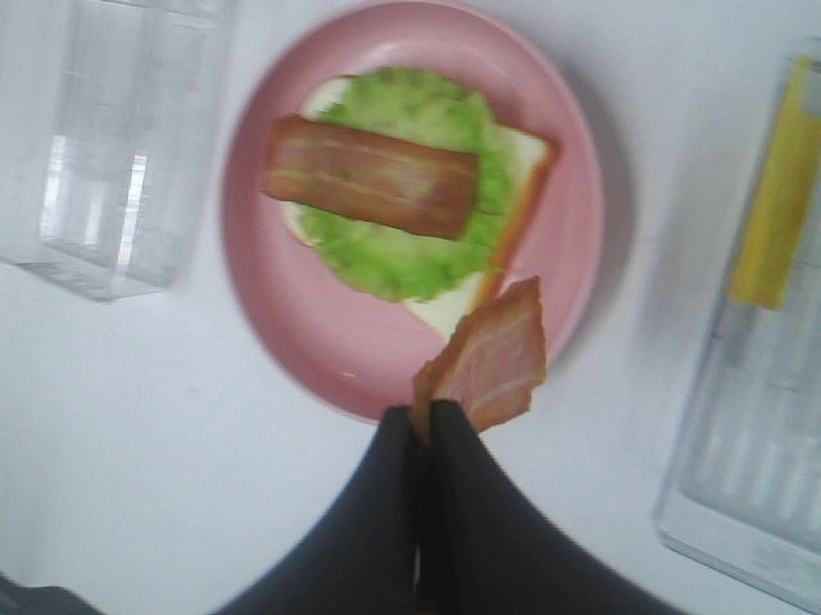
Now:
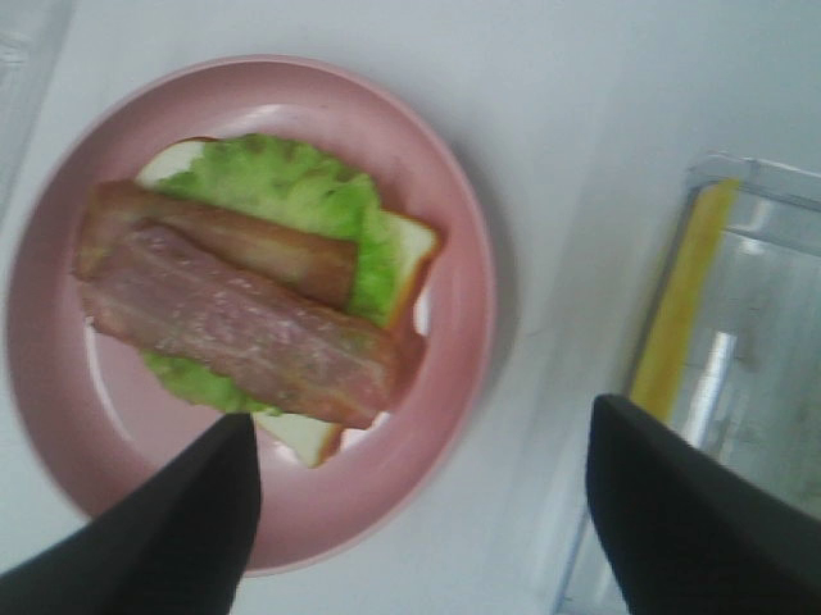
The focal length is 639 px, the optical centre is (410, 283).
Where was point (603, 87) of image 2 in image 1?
out of view
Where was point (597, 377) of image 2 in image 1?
[713, 275]
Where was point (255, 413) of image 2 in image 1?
[406, 300]
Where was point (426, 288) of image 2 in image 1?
[546, 197]
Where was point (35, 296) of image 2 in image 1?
[242, 212]
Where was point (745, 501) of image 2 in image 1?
on the gripper
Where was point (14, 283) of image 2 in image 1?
[228, 201]
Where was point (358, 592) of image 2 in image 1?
hidden
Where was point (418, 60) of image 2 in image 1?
out of view
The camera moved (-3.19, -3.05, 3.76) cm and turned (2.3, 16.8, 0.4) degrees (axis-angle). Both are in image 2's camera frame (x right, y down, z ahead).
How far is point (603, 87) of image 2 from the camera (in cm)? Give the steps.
In image 1: out of view, so can't triangulate
Depth ≈ 27.8 cm
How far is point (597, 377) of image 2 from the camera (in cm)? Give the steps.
In image 1: (713, 275)
Lens distortion: small
With the camera's turn undone = (713, 275) rotated by (-2.3, -16.8, -0.4) degrees = (506, 299)
Parallax in x = 506 - 597 = -91 px
Pixels from centre = 506 - 410 = 96 px
Depth = (focal length × move right - pixels from centre × move ahead) / parallax = (639 × (-3.19) - 96 × 3.76) / (-91) = (-2038.41 - 360.96) / (-91) = -2399.37 / (-91) = 26.4 cm
